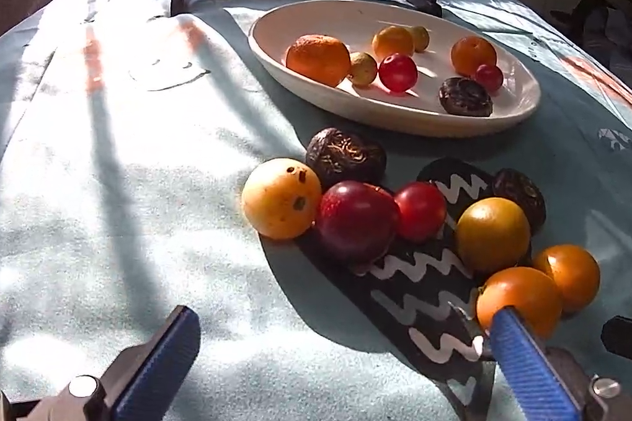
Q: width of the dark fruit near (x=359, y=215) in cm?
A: approximately 3.6 cm
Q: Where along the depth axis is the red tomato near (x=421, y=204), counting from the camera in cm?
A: approximately 18.8 cm
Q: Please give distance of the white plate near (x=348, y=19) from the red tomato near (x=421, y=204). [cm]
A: approximately 28.6 cm
